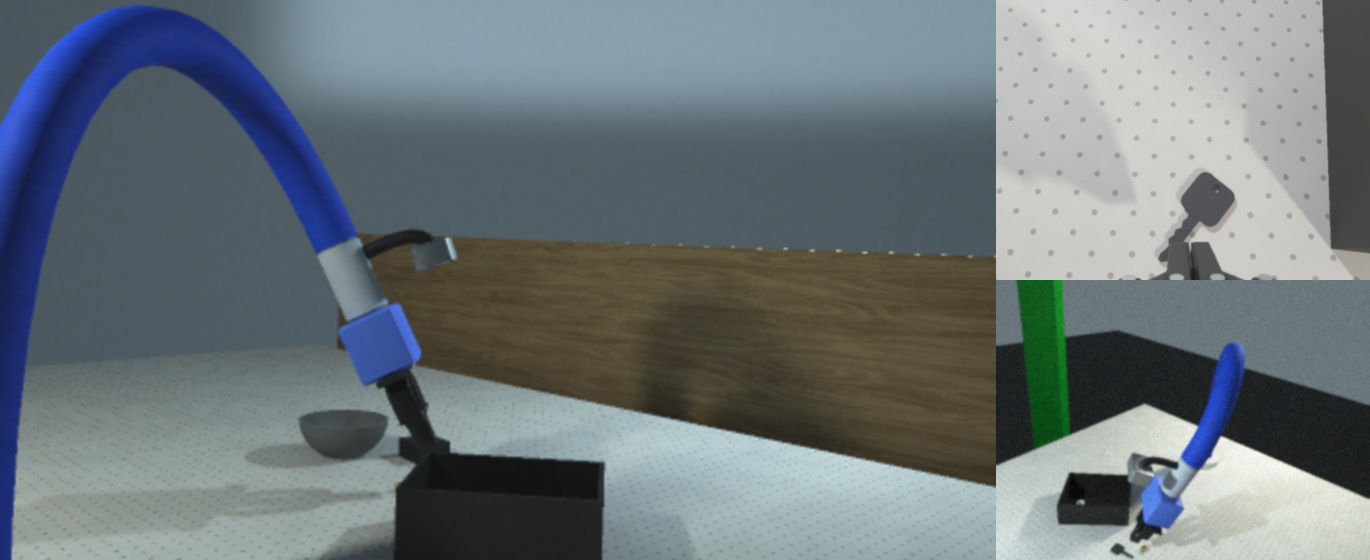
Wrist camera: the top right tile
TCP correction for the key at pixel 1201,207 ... 0.9 centimetres right, 0.7 centimetres up
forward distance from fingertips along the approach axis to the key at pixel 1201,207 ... 4.6 centimetres
